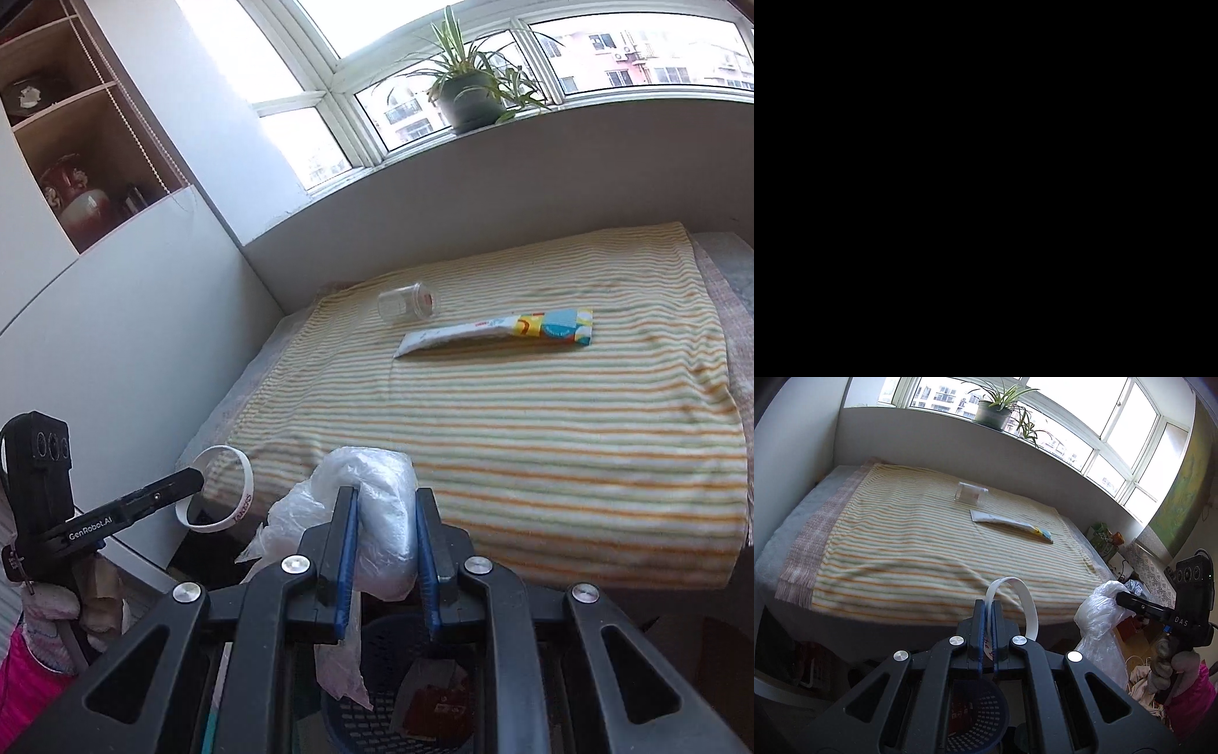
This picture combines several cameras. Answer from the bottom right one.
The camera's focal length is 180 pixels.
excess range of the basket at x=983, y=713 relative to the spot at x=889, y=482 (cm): 5.9
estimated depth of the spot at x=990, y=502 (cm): 42.0
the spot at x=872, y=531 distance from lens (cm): 22.1
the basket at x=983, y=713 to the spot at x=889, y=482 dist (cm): 68.1
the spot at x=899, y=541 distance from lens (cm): 22.6
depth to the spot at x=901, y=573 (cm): 19.2
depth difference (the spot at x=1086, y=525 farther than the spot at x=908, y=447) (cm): 35.9
